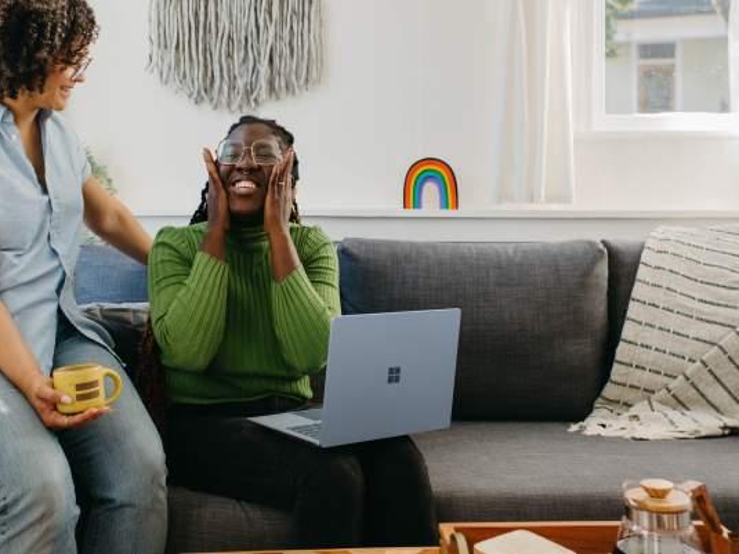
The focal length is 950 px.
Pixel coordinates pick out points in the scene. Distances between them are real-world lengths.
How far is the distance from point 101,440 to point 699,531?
3.07ft

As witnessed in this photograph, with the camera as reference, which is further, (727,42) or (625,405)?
(727,42)

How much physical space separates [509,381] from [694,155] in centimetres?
105

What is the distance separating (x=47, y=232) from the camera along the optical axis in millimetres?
1683

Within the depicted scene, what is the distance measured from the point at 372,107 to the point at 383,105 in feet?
0.11

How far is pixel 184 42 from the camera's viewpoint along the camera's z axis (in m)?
2.69

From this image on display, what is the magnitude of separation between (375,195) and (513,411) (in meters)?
0.83

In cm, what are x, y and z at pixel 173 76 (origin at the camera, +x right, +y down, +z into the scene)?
(-57, -58, 271)

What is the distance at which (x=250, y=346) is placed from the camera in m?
1.86

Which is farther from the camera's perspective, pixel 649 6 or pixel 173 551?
pixel 649 6

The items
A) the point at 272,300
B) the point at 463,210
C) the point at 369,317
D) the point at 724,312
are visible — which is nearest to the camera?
the point at 369,317

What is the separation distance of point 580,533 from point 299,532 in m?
0.50

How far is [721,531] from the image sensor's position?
108 centimetres

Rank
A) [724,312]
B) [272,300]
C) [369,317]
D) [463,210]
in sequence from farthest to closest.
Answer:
[463,210], [724,312], [272,300], [369,317]

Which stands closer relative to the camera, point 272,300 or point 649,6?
point 272,300

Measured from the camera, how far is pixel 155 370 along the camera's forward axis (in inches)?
72.8

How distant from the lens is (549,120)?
8.76ft

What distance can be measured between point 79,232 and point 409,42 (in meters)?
1.33

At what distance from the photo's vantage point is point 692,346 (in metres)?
2.21

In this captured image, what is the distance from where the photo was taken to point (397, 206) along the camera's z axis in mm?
2762

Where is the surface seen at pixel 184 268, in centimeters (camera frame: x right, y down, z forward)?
(-37, -2, 188)

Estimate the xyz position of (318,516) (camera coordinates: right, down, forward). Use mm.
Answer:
(-83, 387, 1533)

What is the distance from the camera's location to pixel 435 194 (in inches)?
108
